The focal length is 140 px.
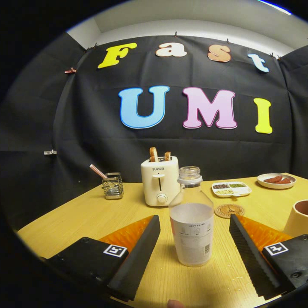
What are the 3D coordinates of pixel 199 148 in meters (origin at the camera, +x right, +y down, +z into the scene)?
(0.256, -0.033, 0.763)

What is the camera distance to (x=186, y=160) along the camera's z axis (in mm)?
774

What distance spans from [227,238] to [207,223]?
0.562 feet

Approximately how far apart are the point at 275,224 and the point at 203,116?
0.721m

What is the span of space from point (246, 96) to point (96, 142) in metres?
1.034

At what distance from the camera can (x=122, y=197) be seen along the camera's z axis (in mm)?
564

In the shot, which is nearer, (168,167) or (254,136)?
(168,167)

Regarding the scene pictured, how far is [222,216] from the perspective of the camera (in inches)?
12.96

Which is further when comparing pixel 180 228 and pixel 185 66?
pixel 185 66

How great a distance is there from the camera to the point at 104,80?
2.683 ft

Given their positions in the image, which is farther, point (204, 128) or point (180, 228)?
point (204, 128)

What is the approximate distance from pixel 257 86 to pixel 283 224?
3.462 feet

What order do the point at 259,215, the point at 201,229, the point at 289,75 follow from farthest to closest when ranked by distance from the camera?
the point at 289,75 → the point at 259,215 → the point at 201,229

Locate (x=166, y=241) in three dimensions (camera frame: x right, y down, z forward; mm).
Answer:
(11, 231, 269)

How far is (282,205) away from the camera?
0.280 meters

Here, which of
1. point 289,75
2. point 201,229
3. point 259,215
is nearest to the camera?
point 201,229

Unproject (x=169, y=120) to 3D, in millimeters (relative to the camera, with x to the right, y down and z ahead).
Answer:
(81, -222, 777)

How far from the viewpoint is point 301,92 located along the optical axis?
55.5cm

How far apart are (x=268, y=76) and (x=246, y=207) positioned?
1.211 m

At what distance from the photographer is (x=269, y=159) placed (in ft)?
2.392

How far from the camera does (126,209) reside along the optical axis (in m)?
0.454

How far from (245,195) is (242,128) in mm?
529

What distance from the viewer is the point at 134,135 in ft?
2.632
